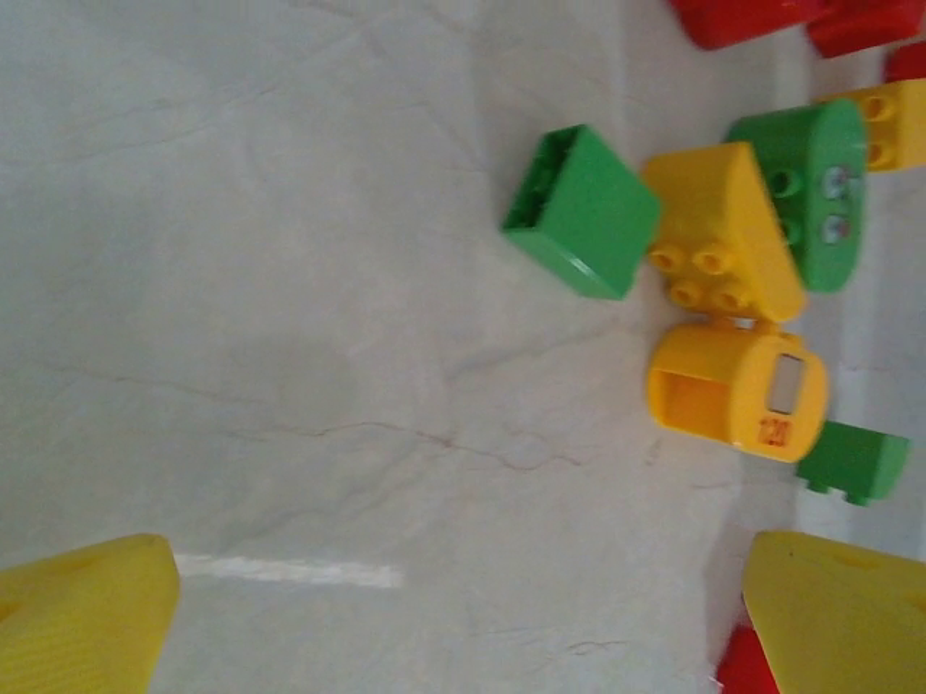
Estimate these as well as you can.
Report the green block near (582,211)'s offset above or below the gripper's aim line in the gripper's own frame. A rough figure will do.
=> Go 4 cm up.
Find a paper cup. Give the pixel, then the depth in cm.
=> I don't see the paper cup anywhere in the frame.
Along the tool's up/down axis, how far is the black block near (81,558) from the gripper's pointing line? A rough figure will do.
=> The camera can't see the black block from here.
